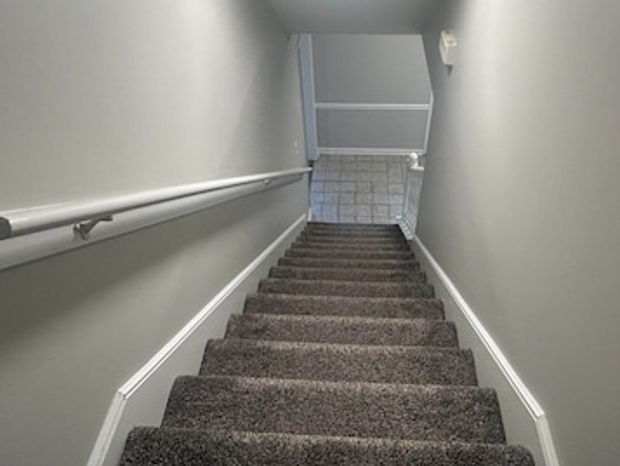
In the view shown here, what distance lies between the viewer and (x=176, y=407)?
1350 mm

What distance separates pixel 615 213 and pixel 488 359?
2.60 ft

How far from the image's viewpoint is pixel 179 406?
1.35 m

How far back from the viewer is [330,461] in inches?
40.5

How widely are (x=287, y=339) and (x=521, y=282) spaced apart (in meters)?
1.04

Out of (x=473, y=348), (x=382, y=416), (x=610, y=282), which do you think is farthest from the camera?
(x=473, y=348)

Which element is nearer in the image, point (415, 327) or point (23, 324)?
point (23, 324)

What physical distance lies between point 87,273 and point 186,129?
0.67m

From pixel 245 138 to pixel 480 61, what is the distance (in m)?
1.33

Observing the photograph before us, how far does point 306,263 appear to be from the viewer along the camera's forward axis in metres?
3.11

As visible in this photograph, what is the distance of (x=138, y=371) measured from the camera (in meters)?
1.21

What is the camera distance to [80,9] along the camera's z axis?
825mm

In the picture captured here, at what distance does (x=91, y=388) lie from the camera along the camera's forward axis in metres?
1.00

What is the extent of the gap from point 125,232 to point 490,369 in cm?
118

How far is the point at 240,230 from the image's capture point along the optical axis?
2185 millimetres

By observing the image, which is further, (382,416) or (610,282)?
(382,416)

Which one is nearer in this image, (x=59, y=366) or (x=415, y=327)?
(x=59, y=366)

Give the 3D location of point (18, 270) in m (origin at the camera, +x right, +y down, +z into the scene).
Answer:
(-0.51, 0.05, 0.75)

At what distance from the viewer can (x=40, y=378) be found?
0.84 metres

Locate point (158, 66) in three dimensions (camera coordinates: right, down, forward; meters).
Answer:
(-0.47, -0.54, 1.18)

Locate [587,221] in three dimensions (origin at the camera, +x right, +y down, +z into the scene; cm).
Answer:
(58, -3, 74)

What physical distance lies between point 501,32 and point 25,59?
135 centimetres

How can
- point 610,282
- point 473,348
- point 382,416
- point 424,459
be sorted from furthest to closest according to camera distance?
1. point 473,348
2. point 382,416
3. point 424,459
4. point 610,282
